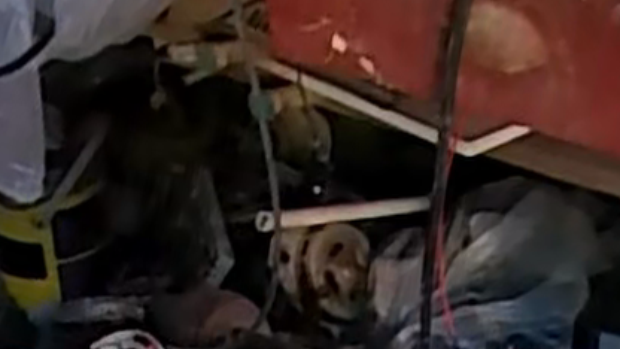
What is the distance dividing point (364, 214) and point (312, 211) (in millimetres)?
95

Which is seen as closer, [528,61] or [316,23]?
[528,61]

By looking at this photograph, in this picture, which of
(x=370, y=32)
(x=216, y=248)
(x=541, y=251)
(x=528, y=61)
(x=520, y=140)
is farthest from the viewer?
(x=216, y=248)

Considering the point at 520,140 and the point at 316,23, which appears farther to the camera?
the point at 520,140

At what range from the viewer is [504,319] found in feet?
3.89

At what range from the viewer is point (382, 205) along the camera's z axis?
1.35m

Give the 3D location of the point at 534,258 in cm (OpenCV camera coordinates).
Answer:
(23.9, 8.9, 119.8)

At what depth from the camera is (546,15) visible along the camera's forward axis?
547mm

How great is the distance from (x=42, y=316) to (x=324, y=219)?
1.126 feet

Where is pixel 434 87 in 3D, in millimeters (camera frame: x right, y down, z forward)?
(70, -48, 636)

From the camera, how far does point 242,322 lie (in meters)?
1.25

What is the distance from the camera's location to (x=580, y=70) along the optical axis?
1.800 ft

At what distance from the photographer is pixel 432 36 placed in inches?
23.62

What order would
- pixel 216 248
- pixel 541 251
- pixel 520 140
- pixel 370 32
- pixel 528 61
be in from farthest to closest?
pixel 216 248, pixel 541 251, pixel 520 140, pixel 370 32, pixel 528 61

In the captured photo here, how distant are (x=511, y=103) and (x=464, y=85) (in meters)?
0.03

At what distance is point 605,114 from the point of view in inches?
21.88

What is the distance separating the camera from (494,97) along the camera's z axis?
0.61 metres

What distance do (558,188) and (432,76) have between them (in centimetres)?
69.7

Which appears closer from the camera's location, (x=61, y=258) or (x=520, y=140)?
(x=520, y=140)

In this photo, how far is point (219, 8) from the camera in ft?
3.61

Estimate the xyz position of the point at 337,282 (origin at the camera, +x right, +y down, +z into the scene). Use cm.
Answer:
(3.1, 12.2, 127.3)

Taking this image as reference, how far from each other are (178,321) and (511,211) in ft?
1.31

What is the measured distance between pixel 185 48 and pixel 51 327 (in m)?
0.36
